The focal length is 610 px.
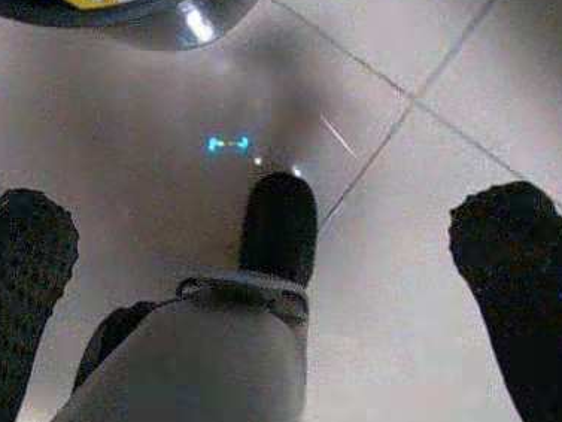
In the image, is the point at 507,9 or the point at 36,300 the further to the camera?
the point at 507,9

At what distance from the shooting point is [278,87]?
56.3 centimetres

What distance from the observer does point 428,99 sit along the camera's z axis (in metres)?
0.56

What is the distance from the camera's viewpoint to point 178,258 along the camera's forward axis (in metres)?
0.59

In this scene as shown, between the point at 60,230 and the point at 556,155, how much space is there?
556mm

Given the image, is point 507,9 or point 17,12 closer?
point 17,12

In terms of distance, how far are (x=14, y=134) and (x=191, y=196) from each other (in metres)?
0.18

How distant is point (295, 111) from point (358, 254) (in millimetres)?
149

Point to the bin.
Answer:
(194, 0)

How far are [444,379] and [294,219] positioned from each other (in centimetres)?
21.4

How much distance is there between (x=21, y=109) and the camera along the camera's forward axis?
0.56 m

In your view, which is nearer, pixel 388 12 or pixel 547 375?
pixel 547 375

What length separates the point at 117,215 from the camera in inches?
22.98

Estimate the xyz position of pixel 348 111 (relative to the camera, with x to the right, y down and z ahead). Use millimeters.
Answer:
(62, -94, 566)

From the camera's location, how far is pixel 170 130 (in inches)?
22.42

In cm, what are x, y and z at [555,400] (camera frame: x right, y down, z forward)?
(3.4, 2.3, 8.0)

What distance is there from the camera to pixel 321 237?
23.12 inches

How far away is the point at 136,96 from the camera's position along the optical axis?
562 millimetres
